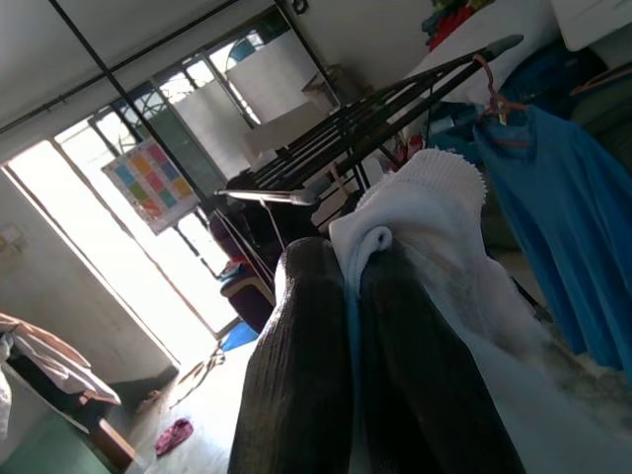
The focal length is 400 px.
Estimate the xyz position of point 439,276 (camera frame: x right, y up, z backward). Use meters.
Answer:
(0.031, -0.010, -0.101)

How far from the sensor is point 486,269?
115 millimetres

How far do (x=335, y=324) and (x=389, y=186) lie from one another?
0.159ft

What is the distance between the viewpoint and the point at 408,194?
9.8 centimetres

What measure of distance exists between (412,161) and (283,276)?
0.169 feet

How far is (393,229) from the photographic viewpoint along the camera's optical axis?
9.6 centimetres

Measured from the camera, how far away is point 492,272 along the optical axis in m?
0.117

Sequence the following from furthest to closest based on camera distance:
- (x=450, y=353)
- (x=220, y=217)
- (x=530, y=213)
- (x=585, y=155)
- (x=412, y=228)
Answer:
1. (x=220, y=217)
2. (x=530, y=213)
3. (x=585, y=155)
4. (x=412, y=228)
5. (x=450, y=353)

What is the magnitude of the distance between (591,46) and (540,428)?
1.264 meters

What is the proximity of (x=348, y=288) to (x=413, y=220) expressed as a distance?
0.028 m

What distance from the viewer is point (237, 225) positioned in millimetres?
1256

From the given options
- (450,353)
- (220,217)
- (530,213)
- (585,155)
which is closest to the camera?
(450,353)

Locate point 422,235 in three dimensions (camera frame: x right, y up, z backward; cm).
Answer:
(2.6, 0.0, -9.9)

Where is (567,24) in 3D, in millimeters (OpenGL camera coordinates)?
(637, 546, -1011)

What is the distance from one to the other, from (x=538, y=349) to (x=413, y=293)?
0.072m

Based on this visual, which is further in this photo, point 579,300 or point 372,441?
point 579,300

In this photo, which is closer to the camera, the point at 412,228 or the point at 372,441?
the point at 372,441

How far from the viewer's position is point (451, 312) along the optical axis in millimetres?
100

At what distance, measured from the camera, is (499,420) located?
0.059m

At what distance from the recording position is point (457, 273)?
0.340 feet

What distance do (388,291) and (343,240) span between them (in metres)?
0.022

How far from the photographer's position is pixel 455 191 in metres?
0.104
